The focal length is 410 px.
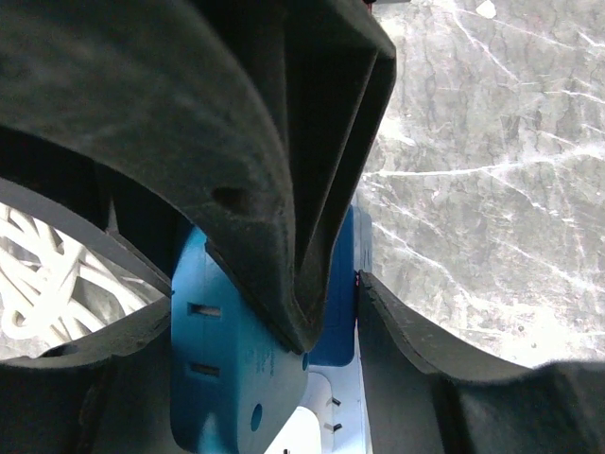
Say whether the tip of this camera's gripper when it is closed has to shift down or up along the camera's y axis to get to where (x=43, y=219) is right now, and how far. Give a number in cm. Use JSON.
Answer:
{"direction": "up", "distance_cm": 2.0}

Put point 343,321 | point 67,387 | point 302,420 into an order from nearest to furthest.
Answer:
point 67,387 → point 343,321 → point 302,420

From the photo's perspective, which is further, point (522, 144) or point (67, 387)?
point (522, 144)

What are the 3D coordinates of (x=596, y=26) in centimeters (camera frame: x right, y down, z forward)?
(14.9, -10.2, 20.4)

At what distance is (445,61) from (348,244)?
5.75 inches

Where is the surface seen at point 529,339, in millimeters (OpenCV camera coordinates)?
(115, 57, 203)

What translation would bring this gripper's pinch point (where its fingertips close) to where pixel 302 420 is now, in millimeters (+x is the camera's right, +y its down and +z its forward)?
(5, 56, 7)

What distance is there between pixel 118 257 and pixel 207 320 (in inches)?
0.86

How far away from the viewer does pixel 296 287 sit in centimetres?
8.4

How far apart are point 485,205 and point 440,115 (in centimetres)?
5.4

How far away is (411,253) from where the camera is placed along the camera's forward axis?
220 mm

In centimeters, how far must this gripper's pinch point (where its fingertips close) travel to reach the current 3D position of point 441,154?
12.0

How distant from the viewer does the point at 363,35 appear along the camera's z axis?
0.218ft

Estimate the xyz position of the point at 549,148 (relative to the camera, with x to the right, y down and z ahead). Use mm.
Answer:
(127, -40, 206)

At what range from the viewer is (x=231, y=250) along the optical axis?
2.48 inches

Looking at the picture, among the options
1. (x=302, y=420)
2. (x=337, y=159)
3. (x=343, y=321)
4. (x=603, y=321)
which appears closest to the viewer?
(x=337, y=159)

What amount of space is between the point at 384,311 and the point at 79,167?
0.073 m

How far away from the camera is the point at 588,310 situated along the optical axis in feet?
0.646

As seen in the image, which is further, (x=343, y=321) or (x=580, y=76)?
(x=580, y=76)

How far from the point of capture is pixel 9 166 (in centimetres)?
5.5

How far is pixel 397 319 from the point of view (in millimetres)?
97

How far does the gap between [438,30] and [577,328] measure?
0.172m

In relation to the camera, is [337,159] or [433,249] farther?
[433,249]

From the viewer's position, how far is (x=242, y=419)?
8.4cm

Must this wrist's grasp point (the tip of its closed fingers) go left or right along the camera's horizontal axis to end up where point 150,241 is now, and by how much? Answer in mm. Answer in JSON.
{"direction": "left", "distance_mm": 25}

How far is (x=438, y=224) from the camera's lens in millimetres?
217

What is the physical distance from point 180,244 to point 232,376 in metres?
0.029
